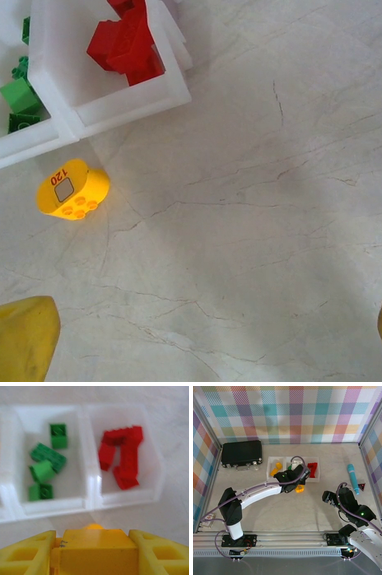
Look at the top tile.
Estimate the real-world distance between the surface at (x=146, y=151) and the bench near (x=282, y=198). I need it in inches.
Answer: Approx. 5.5 in.
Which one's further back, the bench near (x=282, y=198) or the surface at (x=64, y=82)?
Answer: The surface at (x=64, y=82).
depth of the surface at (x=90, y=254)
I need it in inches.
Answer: Approx. 12.3 in.
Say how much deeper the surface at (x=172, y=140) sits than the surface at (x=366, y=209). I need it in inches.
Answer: Approx. 3.3 in.
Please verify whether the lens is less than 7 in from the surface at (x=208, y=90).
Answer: No.
